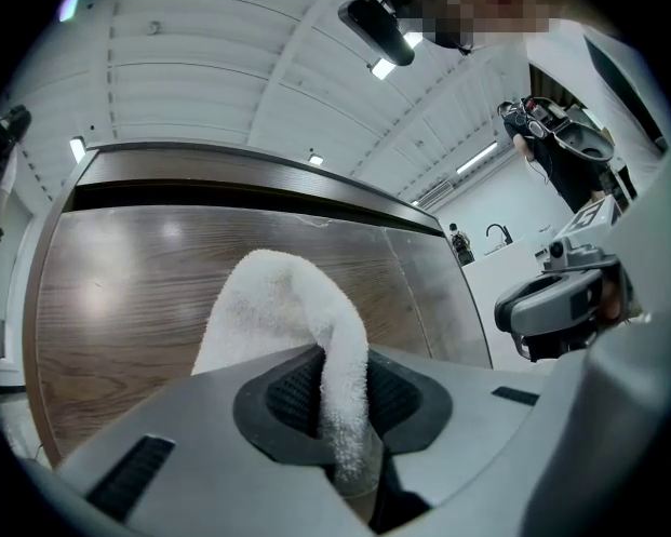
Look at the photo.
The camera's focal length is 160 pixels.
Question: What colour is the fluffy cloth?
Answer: White

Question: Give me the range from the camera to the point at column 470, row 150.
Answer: 2.560m.

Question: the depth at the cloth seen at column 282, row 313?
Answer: 0.096m.

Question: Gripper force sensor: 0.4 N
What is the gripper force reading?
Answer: 0.4 N

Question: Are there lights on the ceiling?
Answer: Yes, there are.

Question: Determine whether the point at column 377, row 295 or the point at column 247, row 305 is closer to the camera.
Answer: The point at column 247, row 305.

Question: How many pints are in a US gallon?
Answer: 8 pints

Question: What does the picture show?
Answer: A gripper holds a fluffy piece of fabric in front of a wood-grain surface, in a bright room with other equipment in the background.

